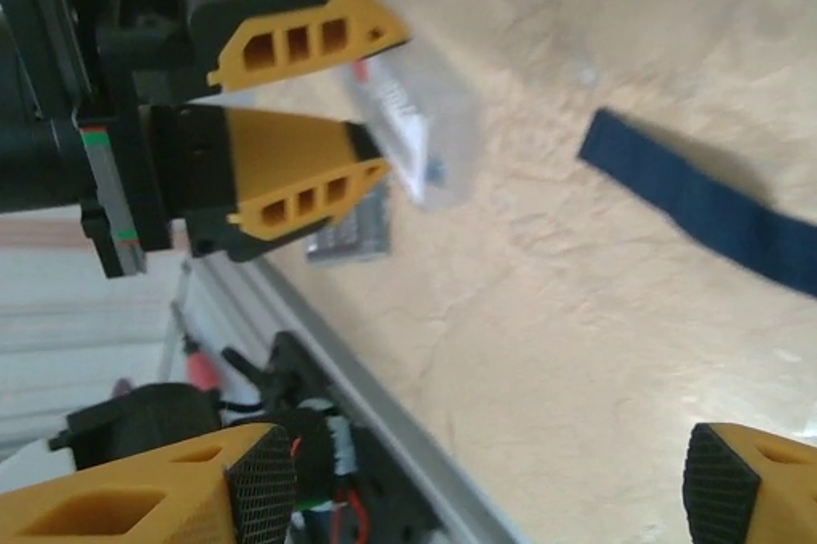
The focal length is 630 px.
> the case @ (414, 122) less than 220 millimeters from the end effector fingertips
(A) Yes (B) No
A
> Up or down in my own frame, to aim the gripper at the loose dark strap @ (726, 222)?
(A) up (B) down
B
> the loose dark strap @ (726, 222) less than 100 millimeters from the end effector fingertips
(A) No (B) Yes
A
